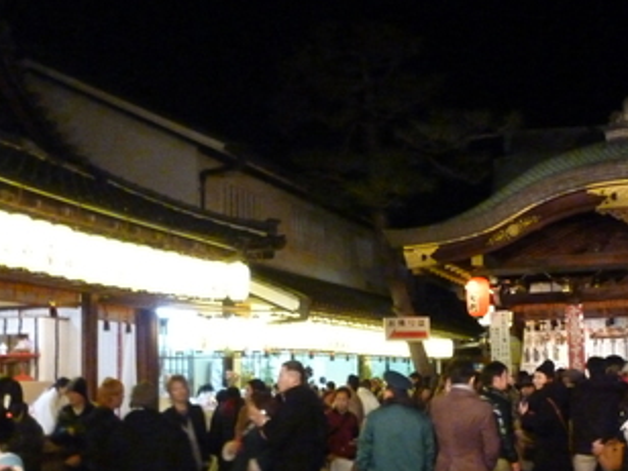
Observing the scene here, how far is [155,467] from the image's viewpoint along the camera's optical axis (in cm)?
703

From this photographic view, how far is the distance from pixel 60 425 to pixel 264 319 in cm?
824

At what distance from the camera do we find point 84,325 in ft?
46.3

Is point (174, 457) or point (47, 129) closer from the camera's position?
point (174, 457)

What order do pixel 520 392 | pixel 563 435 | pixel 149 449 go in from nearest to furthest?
1. pixel 149 449
2. pixel 563 435
3. pixel 520 392

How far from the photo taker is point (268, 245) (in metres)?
16.8

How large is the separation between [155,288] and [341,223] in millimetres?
13818

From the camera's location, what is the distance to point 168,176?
67.4 ft

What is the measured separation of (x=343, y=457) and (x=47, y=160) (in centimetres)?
602

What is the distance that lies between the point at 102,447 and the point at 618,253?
10206 mm

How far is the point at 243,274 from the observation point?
1520 centimetres

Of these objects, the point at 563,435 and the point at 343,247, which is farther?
the point at 343,247

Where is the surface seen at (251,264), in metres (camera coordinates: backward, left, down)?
(-18.58, 1.22, 0.58)

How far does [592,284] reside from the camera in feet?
52.5

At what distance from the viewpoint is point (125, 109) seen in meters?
20.3

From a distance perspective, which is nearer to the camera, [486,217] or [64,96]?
[486,217]

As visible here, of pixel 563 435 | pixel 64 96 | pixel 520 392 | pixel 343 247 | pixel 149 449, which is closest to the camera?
pixel 149 449

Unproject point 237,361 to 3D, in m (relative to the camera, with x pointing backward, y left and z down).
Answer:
(-19.11, 1.56, 2.61)

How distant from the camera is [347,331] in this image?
69.6 feet

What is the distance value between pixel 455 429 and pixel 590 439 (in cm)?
270

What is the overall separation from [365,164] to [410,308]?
12.1 feet

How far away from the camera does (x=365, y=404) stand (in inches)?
531

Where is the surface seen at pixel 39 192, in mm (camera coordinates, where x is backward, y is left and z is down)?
(-11180, 3147, -477)
